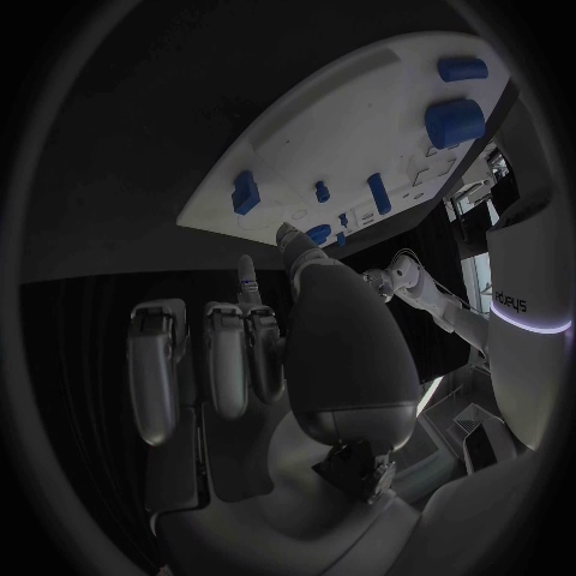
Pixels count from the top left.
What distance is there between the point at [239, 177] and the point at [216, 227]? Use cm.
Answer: 7.9 cm
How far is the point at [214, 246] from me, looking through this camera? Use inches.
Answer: 9.7 in
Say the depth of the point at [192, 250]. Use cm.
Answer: 22.9 cm
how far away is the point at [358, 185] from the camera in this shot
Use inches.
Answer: 6.4 in
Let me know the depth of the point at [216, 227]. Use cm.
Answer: 18.6 cm
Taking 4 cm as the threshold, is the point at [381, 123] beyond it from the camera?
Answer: yes
